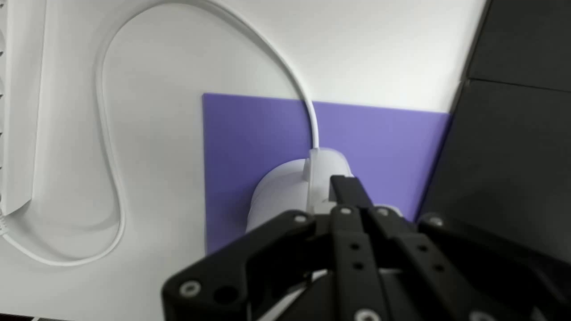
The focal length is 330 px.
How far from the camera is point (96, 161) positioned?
14.70 inches

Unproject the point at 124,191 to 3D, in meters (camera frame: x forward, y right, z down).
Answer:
(0.388, -0.192, 0.035)

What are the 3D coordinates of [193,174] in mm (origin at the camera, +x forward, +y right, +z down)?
(374, -106, 14)

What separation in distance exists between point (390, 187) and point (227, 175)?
184mm

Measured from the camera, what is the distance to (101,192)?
0.390m

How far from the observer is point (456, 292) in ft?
0.253

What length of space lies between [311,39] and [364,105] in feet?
0.274

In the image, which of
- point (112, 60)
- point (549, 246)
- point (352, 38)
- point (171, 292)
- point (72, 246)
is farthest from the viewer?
point (72, 246)

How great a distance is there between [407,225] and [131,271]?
42.3cm

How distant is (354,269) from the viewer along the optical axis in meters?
0.088

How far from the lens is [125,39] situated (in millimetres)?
317

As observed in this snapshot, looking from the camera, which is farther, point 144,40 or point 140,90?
point 140,90

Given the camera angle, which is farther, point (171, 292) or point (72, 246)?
point (72, 246)

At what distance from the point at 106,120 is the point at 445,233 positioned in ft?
1.154

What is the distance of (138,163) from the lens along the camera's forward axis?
0.371 metres

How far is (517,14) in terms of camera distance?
0.287m

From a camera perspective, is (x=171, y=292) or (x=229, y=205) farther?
(x=229, y=205)

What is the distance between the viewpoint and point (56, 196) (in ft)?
1.297

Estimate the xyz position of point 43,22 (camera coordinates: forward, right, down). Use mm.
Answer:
(311, -231, -133)

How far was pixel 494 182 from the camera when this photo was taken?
35.3cm

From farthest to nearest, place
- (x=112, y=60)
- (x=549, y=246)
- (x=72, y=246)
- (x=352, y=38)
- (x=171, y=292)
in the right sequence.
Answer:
1. (x=72, y=246)
2. (x=549, y=246)
3. (x=112, y=60)
4. (x=352, y=38)
5. (x=171, y=292)

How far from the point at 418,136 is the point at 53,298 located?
1.746 ft

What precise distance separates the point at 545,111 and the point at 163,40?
0.376m
